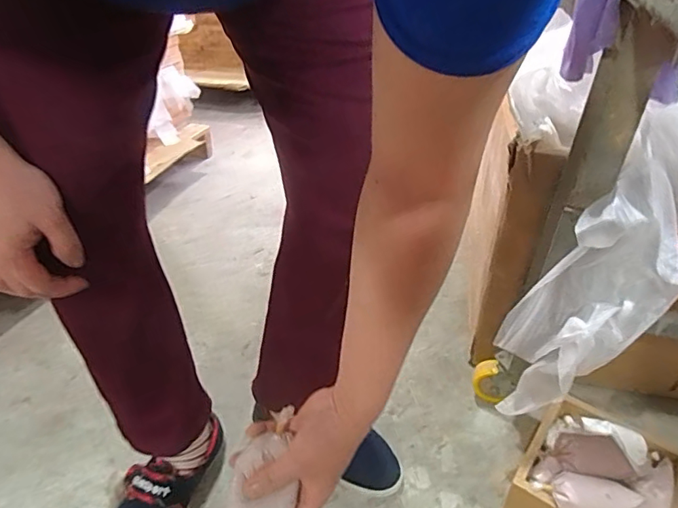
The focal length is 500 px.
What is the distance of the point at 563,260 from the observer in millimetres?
597

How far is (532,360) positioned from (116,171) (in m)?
0.55

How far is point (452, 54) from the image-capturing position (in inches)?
8.61

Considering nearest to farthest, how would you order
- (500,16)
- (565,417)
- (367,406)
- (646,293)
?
(500,16)
(367,406)
(646,293)
(565,417)

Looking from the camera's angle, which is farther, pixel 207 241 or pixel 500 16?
pixel 207 241

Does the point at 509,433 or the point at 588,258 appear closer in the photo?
the point at 588,258

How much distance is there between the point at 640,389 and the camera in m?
0.88

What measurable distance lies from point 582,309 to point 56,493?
2.488 feet

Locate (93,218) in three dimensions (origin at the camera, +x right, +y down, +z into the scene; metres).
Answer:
(-0.235, -0.035, 0.490)

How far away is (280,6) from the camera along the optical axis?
1.533 feet

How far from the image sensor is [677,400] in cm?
87.0

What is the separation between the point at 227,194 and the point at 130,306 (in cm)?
92.4

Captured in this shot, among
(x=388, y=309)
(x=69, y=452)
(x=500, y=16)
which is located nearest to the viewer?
(x=500, y=16)

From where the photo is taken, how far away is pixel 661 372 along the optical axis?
834 millimetres

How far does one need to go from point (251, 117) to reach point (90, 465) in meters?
1.46

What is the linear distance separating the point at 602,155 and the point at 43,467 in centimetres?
87.1

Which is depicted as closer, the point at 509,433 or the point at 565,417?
the point at 565,417

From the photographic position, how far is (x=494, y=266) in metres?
0.83

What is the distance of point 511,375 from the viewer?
31.30 inches

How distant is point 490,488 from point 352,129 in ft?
1.85

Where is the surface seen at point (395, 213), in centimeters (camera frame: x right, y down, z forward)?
(3.9, -2.8, 34.2)

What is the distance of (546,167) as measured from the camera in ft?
2.24

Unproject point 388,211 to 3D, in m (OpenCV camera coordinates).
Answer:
(0.034, -0.030, 0.350)
